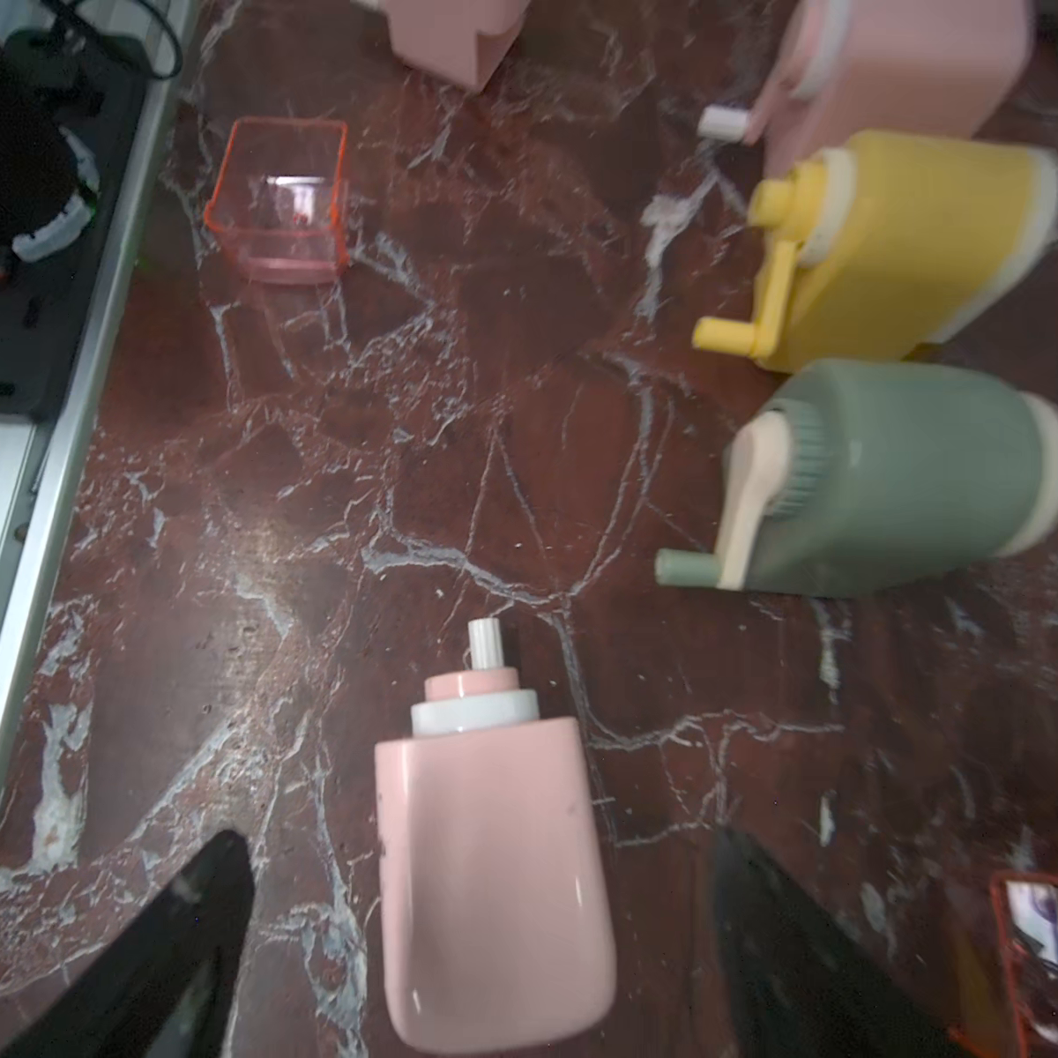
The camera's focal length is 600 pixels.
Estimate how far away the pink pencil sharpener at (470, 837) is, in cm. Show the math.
Real size ≈ 5.2 cm
Endpoints: (380, 849), (595, 822)
Apparent size = √((595 − 380)² + (849 − 822)²) = 217 px
Depth = focal length × real size / apparent size = 600 × 5.2 / 217 = 14.4 cm
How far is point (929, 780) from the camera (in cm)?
21.6
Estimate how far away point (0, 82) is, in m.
0.215
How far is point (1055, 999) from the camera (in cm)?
19.7
